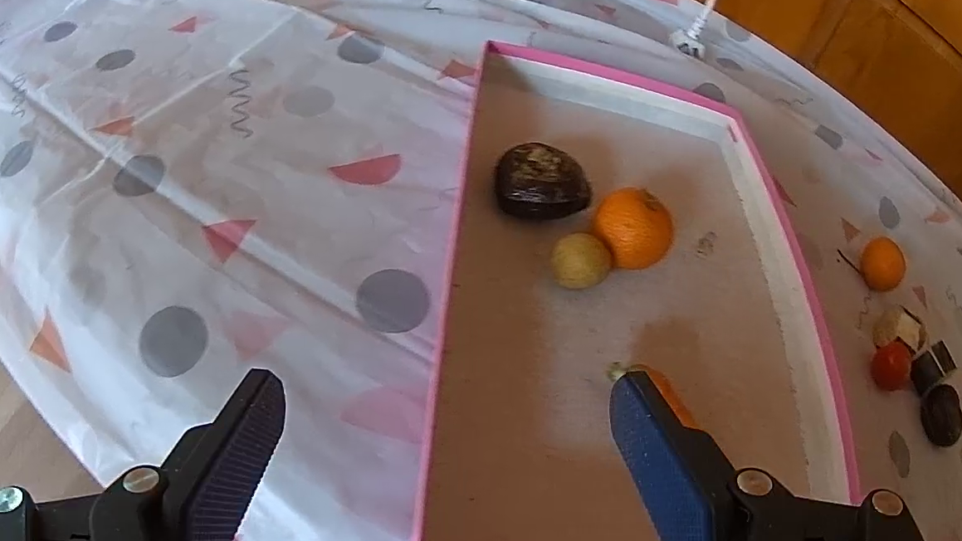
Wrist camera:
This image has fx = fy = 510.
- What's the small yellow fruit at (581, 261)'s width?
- Around 1.1 in, I'd say.
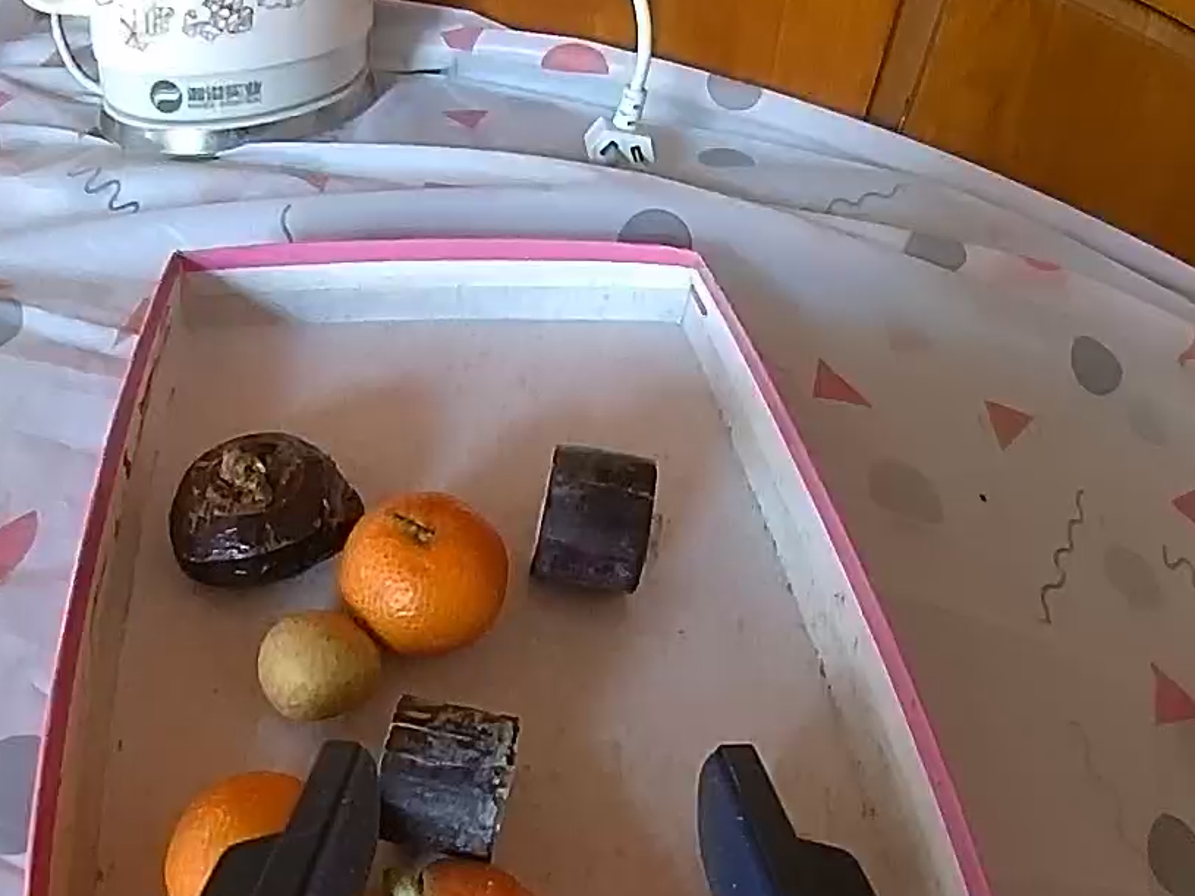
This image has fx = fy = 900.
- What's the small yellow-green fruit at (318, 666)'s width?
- Around 1.1 in, I'd say.
